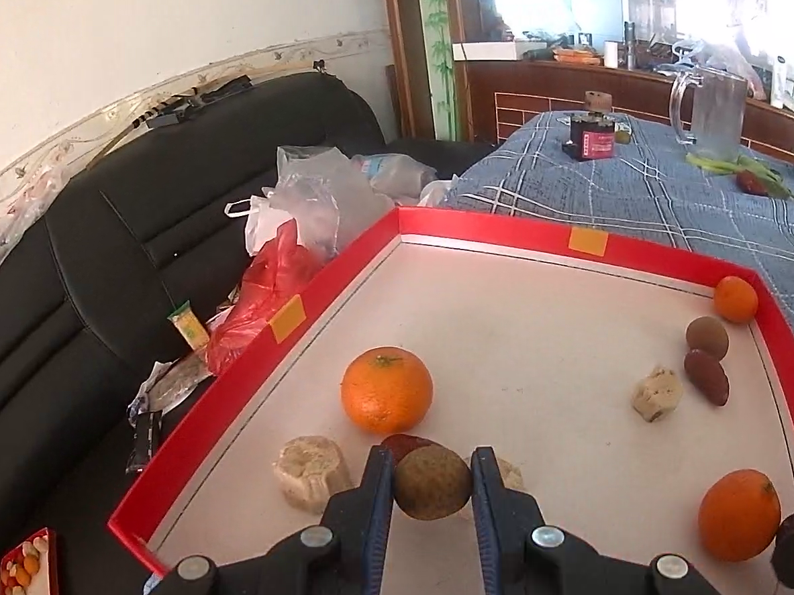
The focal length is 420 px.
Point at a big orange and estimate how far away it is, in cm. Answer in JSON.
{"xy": [386, 390], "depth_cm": 14.4}
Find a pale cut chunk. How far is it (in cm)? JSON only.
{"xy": [309, 471], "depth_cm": 12.9}
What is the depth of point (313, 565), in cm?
6.7
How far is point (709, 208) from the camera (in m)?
0.331
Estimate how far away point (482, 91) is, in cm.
110.5
